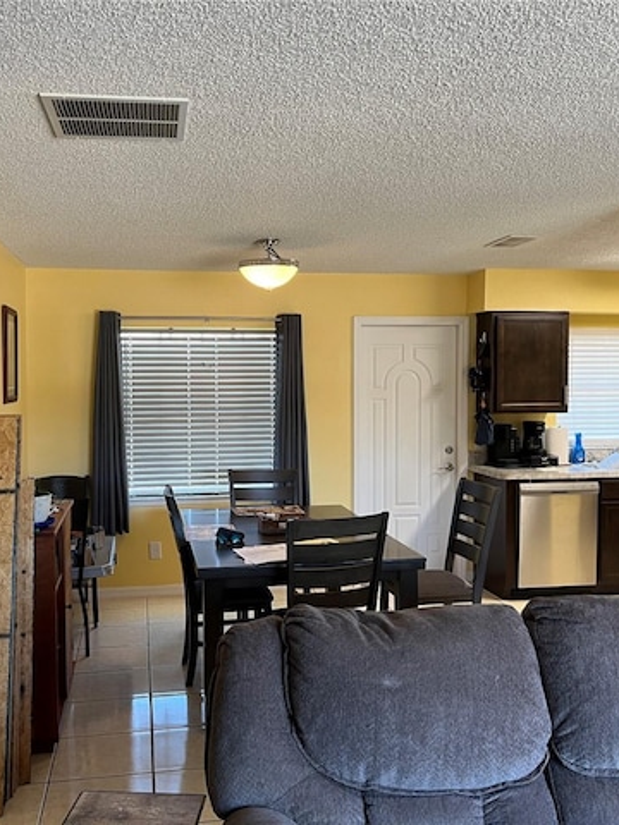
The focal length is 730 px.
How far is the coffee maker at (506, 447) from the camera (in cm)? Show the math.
Opposite edges: (503, 423), (503, 466)
Real span ≈ 31.8 cm
Span in pixels = 466 - 423 = 43 px
Depth = focal length * real span / span in pixels = 730 * 31.8 / 43 = 539.9 cm
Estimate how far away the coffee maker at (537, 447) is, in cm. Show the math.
Opposite edges: (538, 421), (538, 466)
Real span ≈ 33.7 cm
Span in pixels = 466 - 421 = 45 px
Depth = focal length * real span / span in pixels = 730 * 33.7 / 45 = 546.7 cm
